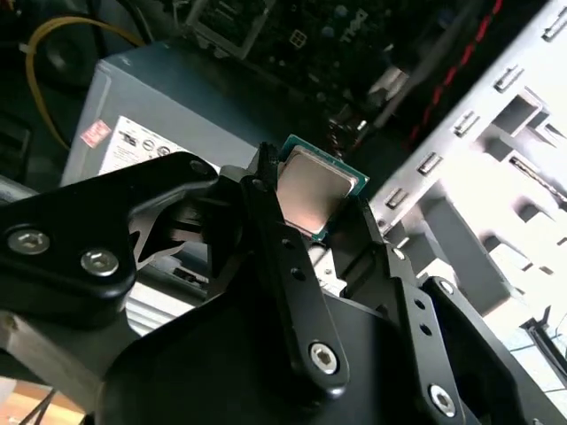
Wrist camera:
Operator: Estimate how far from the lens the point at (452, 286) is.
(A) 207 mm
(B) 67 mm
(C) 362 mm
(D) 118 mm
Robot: (D) 118 mm
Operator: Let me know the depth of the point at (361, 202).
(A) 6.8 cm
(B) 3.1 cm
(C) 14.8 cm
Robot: (C) 14.8 cm
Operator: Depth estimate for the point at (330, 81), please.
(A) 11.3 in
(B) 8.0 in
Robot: (A) 11.3 in
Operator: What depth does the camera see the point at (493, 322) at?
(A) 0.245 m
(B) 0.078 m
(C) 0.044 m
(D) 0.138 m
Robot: (A) 0.245 m
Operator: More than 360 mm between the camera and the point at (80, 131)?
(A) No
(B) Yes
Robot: (A) No
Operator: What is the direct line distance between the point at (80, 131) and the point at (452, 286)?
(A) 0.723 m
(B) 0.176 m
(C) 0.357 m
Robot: (B) 0.176 m
